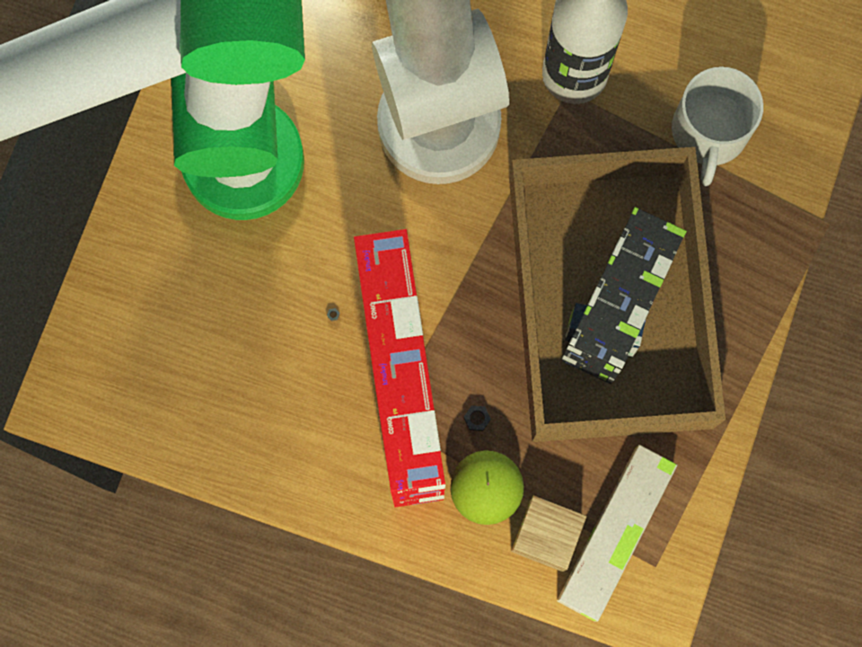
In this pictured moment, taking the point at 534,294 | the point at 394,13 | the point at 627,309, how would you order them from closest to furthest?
the point at 394,13 < the point at 627,309 < the point at 534,294

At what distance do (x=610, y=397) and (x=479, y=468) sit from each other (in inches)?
7.15

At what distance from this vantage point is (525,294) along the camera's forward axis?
172.0 centimetres

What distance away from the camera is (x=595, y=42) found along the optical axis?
165.6 centimetres

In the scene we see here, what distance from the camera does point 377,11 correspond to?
1.864m

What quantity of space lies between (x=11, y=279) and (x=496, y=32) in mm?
624

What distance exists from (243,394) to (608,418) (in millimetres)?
402

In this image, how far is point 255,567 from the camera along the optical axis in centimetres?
239.5

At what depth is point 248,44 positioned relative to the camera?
1.324 metres

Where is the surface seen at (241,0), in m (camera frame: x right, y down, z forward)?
(-0.155, -0.266, 1.323)

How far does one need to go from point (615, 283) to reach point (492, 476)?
9.45 inches

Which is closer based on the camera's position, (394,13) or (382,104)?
(394,13)

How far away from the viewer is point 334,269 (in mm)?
1804

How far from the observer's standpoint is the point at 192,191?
1.788m

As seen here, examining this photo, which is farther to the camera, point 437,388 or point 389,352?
point 437,388

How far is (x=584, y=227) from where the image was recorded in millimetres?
1808

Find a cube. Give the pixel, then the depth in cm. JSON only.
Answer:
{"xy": [549, 534], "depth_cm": 168.5}

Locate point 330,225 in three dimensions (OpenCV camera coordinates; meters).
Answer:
(-0.113, -0.111, 1.814)

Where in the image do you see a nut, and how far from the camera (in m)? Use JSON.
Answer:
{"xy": [479, 410], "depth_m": 1.757}
